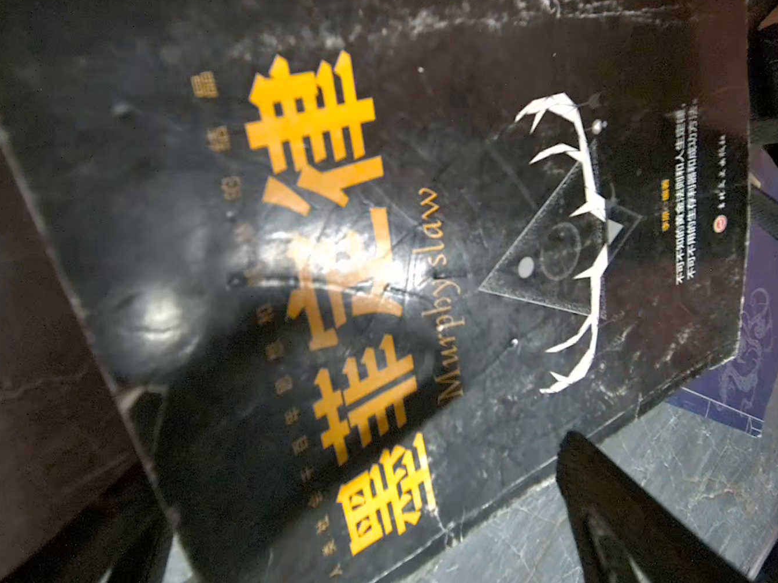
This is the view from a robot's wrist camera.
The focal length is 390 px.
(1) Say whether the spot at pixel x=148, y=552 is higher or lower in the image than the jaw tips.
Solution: lower
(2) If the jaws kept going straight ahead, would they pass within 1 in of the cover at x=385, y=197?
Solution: no
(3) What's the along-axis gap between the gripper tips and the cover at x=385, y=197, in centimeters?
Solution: 1.8 cm
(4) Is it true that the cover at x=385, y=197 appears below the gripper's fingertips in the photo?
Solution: no
